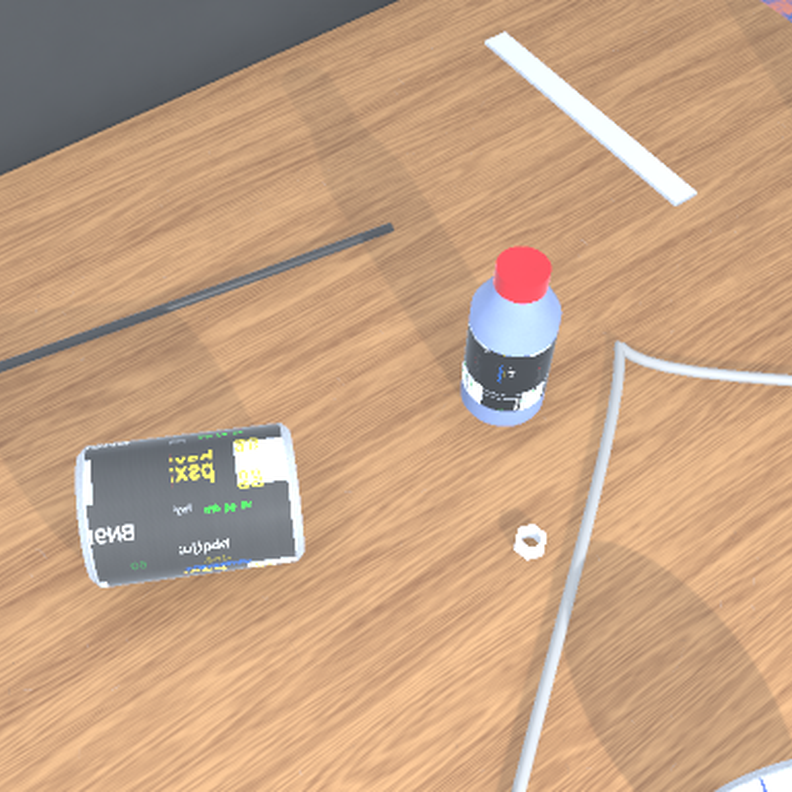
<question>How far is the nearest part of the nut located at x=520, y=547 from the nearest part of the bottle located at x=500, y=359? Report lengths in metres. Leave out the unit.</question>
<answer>0.07</answer>
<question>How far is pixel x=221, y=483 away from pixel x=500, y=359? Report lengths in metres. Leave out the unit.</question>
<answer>0.17</answer>
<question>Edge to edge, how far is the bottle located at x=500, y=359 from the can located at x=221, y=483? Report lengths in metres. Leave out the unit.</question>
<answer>0.11</answer>
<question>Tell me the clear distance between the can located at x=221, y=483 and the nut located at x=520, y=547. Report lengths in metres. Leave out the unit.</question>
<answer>0.12</answer>
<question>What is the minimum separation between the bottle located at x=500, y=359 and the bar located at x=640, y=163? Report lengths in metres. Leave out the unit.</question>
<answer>0.18</answer>
